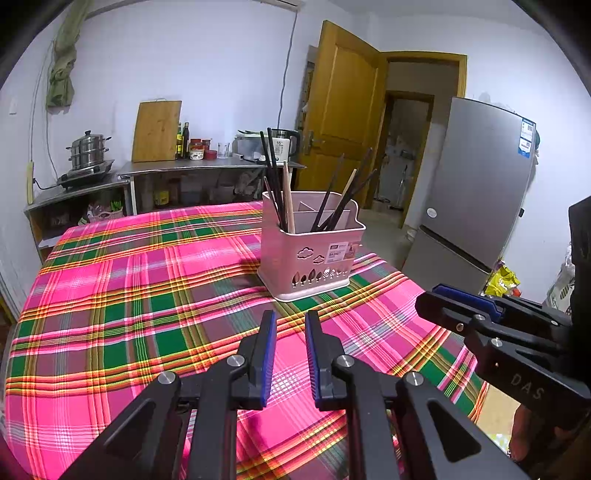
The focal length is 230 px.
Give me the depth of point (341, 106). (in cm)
145 centimetres

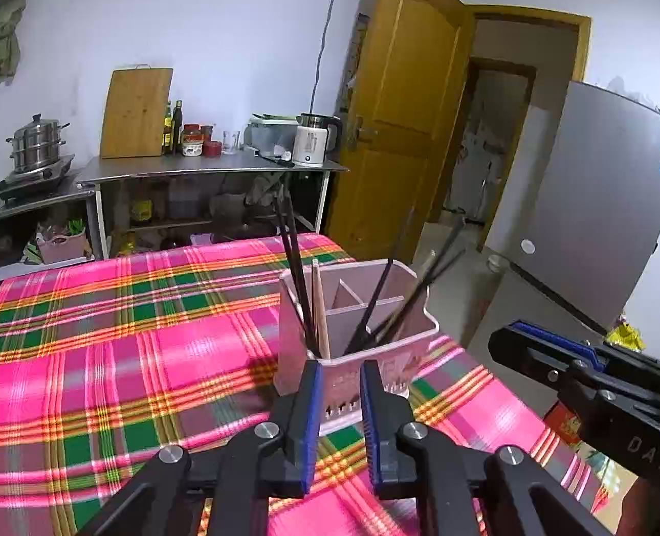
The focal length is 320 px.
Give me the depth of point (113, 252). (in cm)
123 centimetres

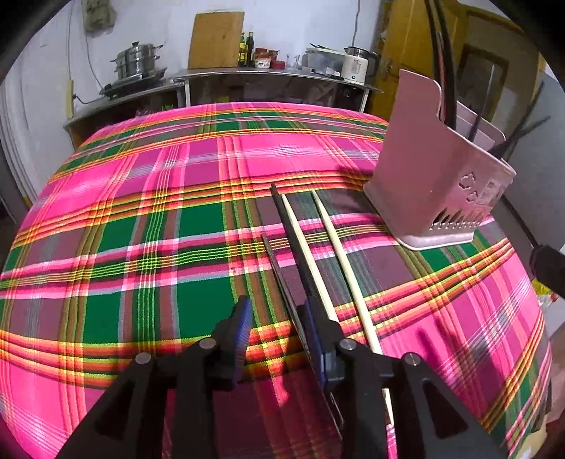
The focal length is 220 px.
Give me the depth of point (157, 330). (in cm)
11 centimetres

